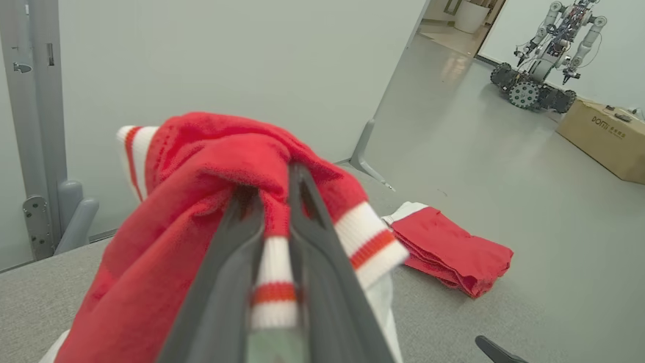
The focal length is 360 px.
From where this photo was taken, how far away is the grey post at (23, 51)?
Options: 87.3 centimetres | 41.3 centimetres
41.3 centimetres
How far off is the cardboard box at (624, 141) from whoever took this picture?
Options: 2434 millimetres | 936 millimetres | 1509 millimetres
2434 millimetres
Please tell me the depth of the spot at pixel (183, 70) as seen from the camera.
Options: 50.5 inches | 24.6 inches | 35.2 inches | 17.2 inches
24.6 inches
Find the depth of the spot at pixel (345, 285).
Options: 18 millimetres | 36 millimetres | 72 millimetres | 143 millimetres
72 millimetres
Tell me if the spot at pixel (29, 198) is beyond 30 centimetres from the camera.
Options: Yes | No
Yes
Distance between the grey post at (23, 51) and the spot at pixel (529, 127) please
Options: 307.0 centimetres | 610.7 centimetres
307.0 centimetres
